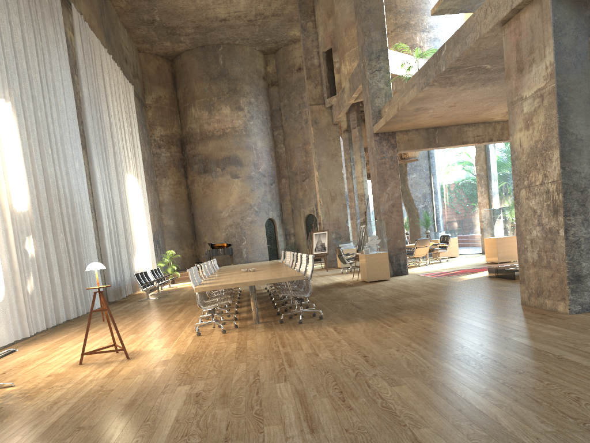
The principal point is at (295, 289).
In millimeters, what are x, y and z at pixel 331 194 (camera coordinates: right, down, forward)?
(1454, -3847, 20449)

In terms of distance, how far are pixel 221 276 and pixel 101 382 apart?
4252 mm

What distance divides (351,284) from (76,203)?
722cm

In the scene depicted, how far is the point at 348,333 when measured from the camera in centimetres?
661

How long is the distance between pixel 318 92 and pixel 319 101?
1.10ft

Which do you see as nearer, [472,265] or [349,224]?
[472,265]

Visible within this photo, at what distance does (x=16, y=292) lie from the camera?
9.05 meters

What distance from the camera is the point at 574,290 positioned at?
619 cm

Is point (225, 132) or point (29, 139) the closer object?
point (29, 139)

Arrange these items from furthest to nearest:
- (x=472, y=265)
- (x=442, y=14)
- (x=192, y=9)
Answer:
(x=192, y=9) > (x=472, y=265) > (x=442, y=14)

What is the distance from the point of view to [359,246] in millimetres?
41326

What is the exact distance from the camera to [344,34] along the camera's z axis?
678 inches

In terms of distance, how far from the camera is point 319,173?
66.7ft

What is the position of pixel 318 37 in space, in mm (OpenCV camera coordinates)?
(915, -9884, 19861)

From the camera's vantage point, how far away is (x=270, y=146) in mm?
27613

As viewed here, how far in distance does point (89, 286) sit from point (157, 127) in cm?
1576

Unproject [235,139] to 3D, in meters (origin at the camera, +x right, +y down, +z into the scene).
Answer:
(-3.09, -7.77, 26.23)

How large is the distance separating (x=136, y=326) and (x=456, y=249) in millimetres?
12768

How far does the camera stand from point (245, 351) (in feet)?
20.3

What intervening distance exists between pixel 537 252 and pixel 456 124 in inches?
310

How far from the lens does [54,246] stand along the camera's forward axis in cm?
1095

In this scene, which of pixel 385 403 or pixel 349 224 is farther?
pixel 349 224

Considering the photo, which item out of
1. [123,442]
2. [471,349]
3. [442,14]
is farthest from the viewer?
[442,14]
